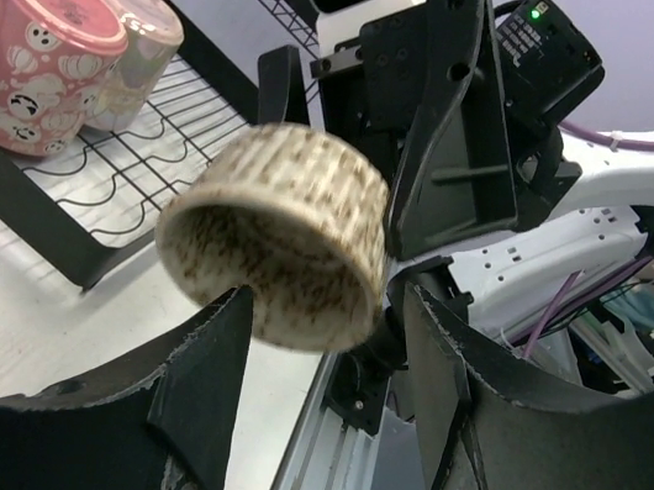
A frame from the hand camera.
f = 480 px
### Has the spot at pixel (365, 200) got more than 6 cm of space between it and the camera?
yes

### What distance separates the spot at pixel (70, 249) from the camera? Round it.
35 cm

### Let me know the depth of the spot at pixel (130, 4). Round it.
42 cm

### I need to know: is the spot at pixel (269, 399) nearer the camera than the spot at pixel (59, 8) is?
no

